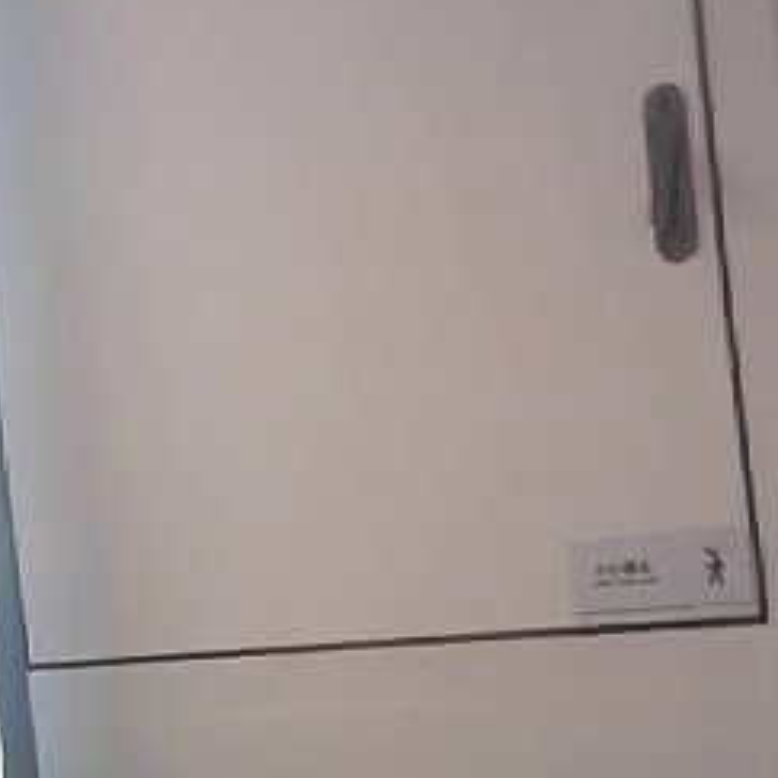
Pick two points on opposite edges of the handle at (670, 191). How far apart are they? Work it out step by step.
Actual size ~ 10.6 cm
Opposite edges: (662, 84), (676, 259)
Apparent size = sqrt((676 - 662)**2 + (259 - 84)**2) = 176 px
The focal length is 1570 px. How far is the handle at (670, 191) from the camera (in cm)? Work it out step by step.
Depth = focal length * actual size / apparent size = 1570 * 10.6 / 176 = 94.6 cm
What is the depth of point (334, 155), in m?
1.09
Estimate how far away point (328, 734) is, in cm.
112.0
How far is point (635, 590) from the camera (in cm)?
101.1
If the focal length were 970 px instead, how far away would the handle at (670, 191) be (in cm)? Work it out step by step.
Depth = focal length * actual size / apparent size = 970 * 10.6 / 176 = 58.4 cm
